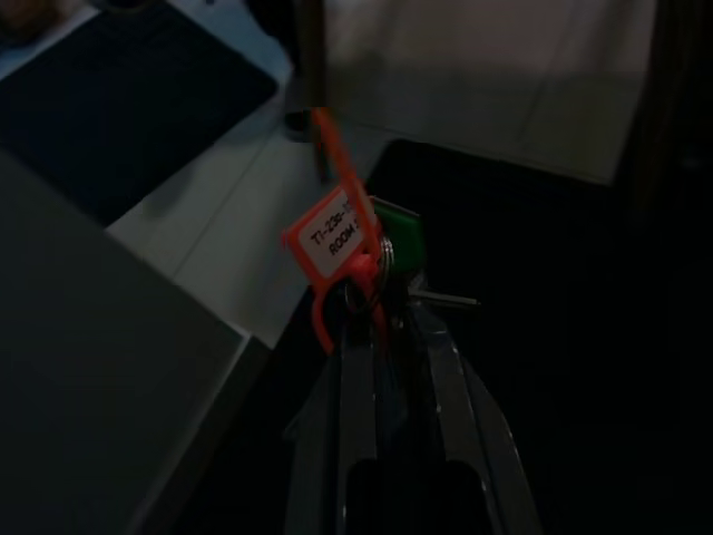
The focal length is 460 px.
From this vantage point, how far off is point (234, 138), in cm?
120.4 cm.
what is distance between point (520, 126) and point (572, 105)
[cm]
11.8 cm.
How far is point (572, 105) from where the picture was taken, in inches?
38.2 in.
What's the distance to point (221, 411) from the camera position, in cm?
85.4 cm.
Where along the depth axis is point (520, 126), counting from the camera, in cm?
97.3 cm.
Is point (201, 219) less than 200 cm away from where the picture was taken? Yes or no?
Yes.
